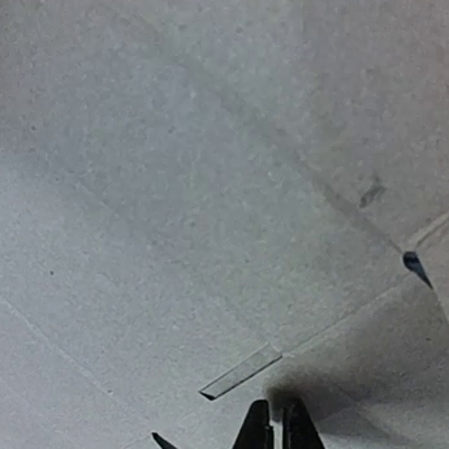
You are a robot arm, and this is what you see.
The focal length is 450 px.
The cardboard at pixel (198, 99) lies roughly 0.073 m from the fingertips.
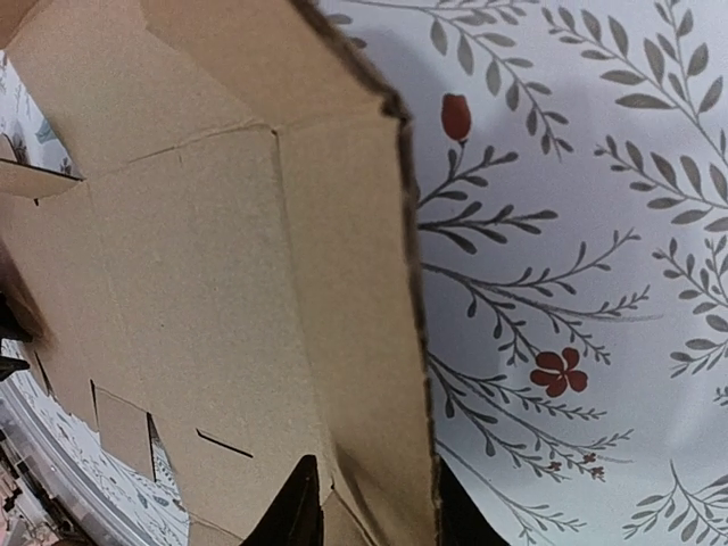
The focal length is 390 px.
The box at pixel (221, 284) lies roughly 0.068 m from the fingertips.
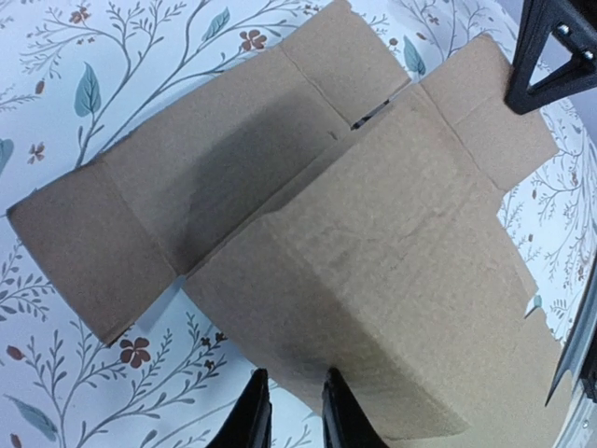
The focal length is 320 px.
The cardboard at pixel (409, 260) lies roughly 0.054 m from the fingertips.
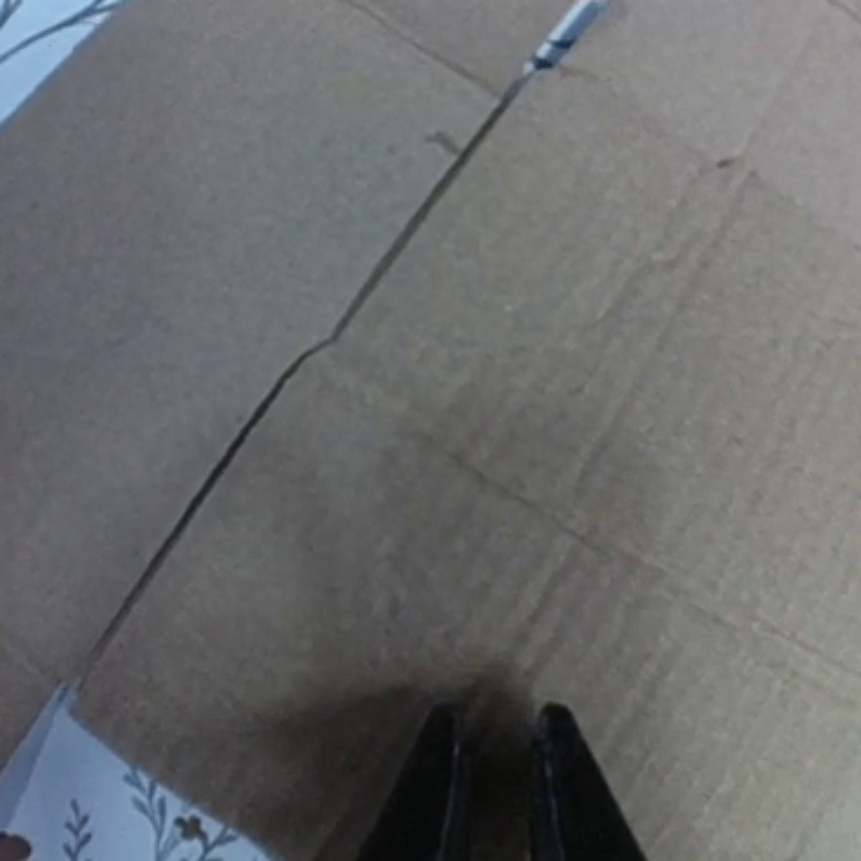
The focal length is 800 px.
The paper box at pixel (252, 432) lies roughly 0.052 m from the fingertips.
